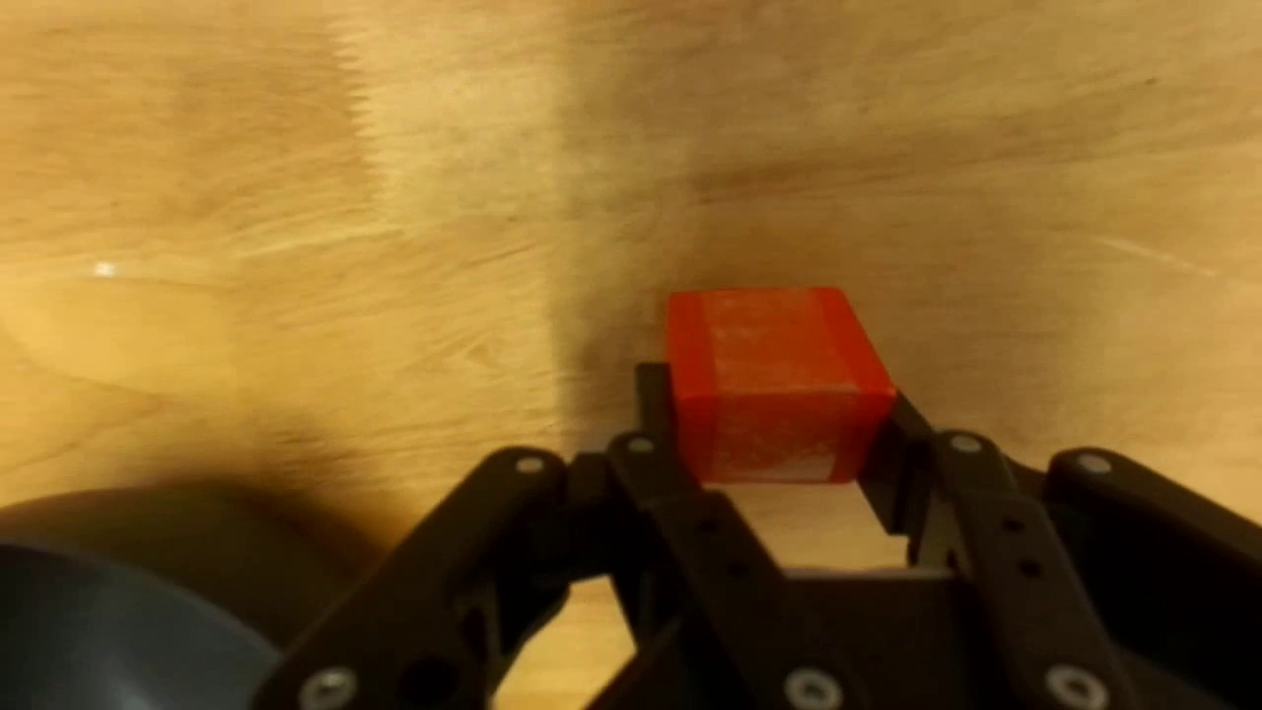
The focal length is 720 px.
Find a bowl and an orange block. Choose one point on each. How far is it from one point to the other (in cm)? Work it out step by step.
Bowl: pixel (117, 631), depth ≈ 24.5 cm
Orange block: pixel (779, 340), depth ≈ 14.8 cm
Difference in the image plane ≈ 22.6 cm
Depth difference = 24.5 − 14.8 = 9.7 cm
Distance = √(difference in the image plane² + depth difference²) = √(22.6² + 9.7²) = 24.6 cm
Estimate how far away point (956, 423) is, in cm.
19.1
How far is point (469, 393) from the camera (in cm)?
20.7
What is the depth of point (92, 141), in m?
0.199
